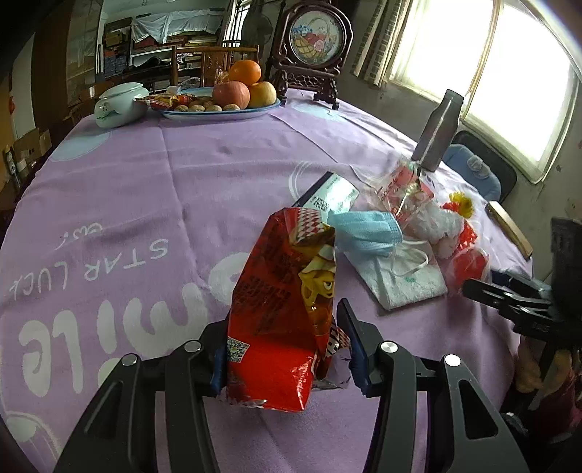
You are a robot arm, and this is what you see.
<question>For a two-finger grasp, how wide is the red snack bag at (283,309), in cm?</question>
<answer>It measures about 4.4 centimetres.</answer>
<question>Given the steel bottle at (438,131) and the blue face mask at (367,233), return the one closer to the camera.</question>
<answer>The blue face mask sits closer.</answer>
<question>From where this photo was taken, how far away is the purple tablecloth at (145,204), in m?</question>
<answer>0.193 metres or so.</answer>
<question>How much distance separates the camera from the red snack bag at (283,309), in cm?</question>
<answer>Its depth is about 9.3 centimetres.</answer>
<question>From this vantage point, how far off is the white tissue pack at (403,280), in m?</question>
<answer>0.187 metres or so.</answer>
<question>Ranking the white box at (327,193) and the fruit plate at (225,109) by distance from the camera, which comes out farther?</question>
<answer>I'd go with the fruit plate.</answer>
